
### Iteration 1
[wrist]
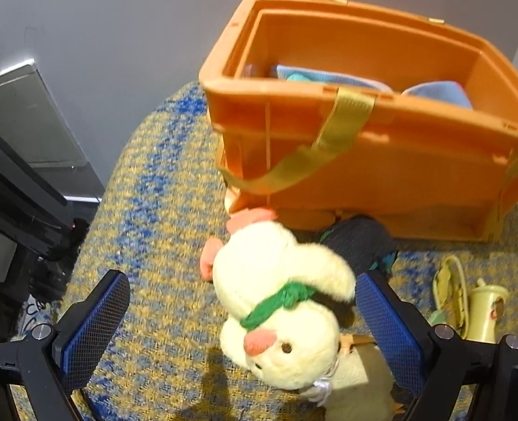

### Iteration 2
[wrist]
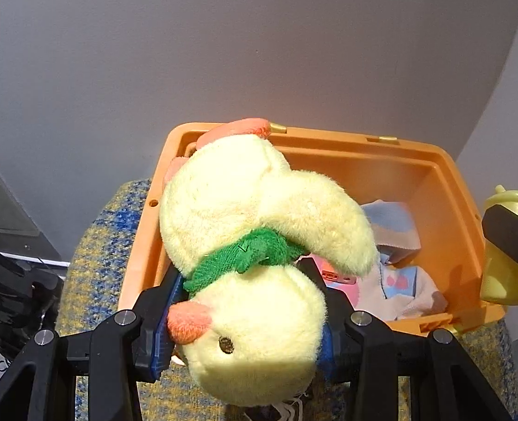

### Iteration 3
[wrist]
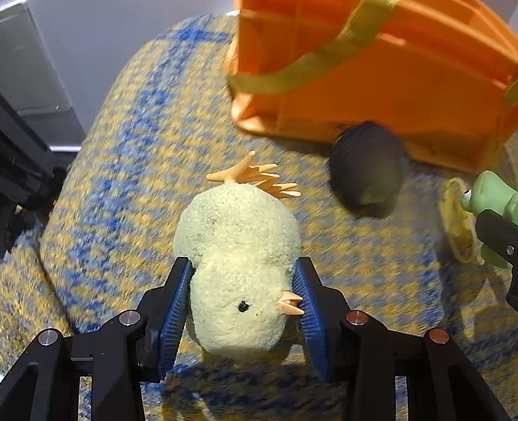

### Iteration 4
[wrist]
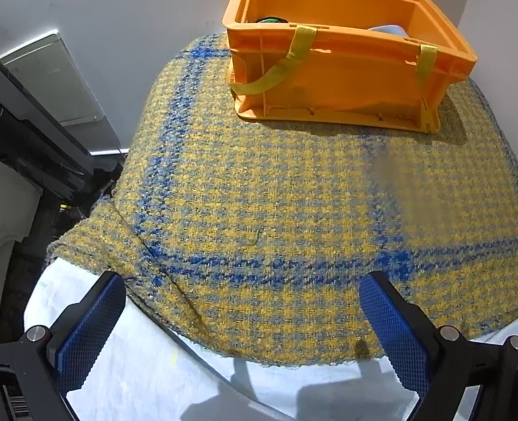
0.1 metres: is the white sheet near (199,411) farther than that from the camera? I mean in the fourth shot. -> Yes
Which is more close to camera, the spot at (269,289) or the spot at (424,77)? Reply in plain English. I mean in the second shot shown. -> Comparing how far the spot at (269,289) and the spot at (424,77) are from the camera, the nearer is the spot at (269,289).
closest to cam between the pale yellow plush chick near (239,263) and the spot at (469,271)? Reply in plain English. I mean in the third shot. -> When the pale yellow plush chick near (239,263) and the spot at (469,271) are compared by distance to the camera, the closer is the pale yellow plush chick near (239,263).
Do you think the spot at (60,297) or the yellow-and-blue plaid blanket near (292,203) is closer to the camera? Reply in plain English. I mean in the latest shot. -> In the comparison between the spot at (60,297) and the yellow-and-blue plaid blanket near (292,203), the closer to the camera is the spot at (60,297).
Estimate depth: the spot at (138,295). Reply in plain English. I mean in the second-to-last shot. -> Looking through the camera, the spot at (138,295) is about 0.166 metres away.
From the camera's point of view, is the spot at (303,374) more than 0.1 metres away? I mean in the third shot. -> Yes
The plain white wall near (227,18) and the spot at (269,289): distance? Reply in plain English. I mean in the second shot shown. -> The Euclidean distance from the plain white wall near (227,18) to the spot at (269,289) measures 0.289 metres.
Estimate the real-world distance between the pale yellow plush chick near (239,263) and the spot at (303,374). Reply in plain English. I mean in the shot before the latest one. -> The straight-line distance between the pale yellow plush chick near (239,263) and the spot at (303,374) is 0.107 metres.
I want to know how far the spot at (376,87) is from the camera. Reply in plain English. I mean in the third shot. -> Seen from the camera, the spot at (376,87) lies at a depth of 0.183 metres.
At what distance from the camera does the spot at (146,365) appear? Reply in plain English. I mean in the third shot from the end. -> The camera sees the spot at (146,365) at a depth of 0.064 metres.
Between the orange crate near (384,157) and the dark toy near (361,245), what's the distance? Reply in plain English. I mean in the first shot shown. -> Measured in 3D, the distance from the orange crate near (384,157) to the dark toy near (361,245) is 0.059 metres.
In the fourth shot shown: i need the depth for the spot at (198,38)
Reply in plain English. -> The image puts the spot at (198,38) at a depth of 0.465 metres.
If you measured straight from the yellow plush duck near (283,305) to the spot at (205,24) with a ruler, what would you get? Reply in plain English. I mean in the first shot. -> The 3D distance between the yellow plush duck near (283,305) and the spot at (205,24) comes to 0.387 metres.
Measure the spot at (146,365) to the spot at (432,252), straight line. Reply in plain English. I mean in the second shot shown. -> In the real scene, the spot at (146,365) and the spot at (432,252) are separated by 0.293 metres, point to point.
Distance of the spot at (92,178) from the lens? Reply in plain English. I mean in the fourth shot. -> The spot at (92,178) sits 0.712 metres from the camera.
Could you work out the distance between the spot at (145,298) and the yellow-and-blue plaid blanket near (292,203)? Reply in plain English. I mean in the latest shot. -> Measured in 3D, the distance from the spot at (145,298) to the yellow-and-blue plaid blanket near (292,203) is 0.176 metres.
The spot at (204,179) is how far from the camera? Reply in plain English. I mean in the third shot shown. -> The distance between the lens and the spot at (204,179) is 0.209 metres.
